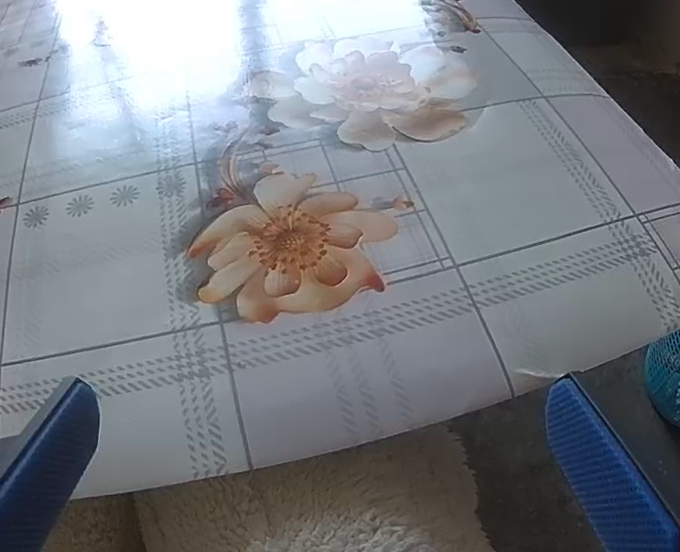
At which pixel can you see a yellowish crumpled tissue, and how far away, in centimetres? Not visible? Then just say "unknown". unknown
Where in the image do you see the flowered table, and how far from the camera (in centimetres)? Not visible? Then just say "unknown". (102,232), 24.8 cm
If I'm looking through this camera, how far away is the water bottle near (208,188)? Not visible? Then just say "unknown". unknown
